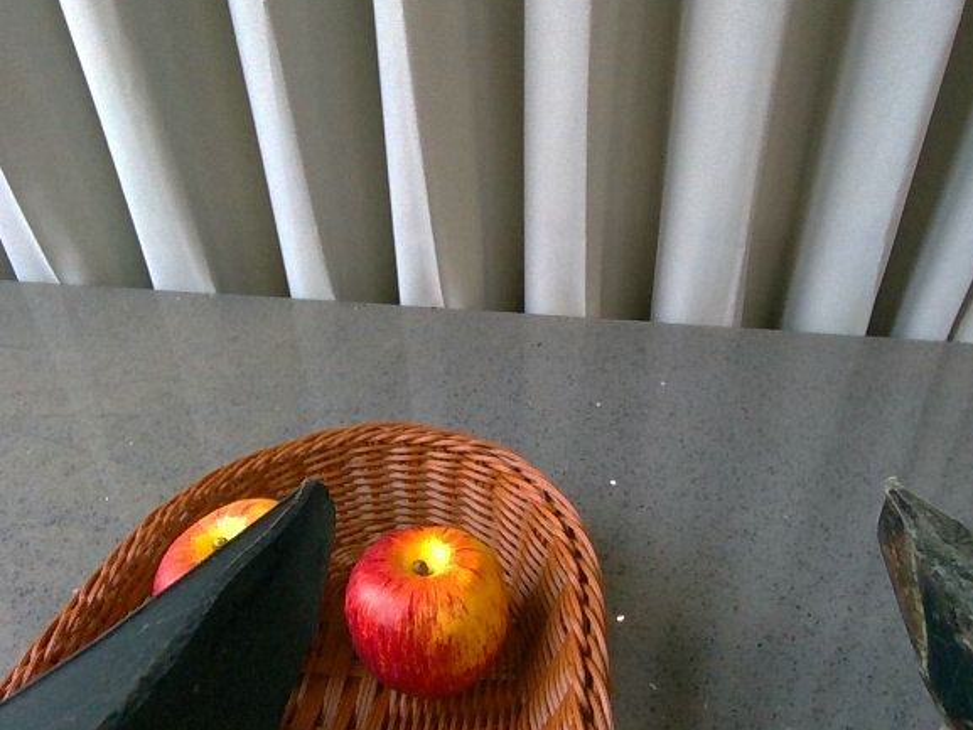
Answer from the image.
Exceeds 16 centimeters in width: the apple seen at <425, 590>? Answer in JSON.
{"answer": false}

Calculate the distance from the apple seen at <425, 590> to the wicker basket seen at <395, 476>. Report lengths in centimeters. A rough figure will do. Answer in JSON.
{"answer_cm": 13}

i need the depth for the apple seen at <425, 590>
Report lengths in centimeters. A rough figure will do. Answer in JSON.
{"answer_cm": 29}

